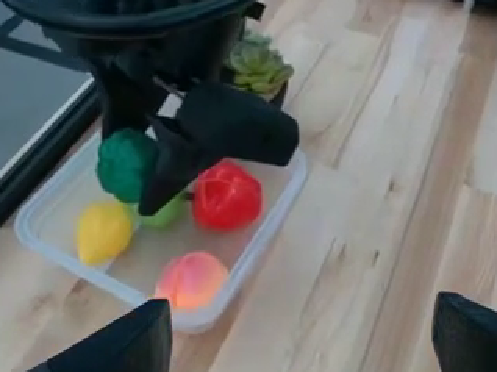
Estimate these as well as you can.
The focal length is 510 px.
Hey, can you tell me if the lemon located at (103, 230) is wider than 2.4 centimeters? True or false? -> true
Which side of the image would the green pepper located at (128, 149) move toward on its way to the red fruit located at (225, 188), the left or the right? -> right
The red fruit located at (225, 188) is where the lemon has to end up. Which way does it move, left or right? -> right
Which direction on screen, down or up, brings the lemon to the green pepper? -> up
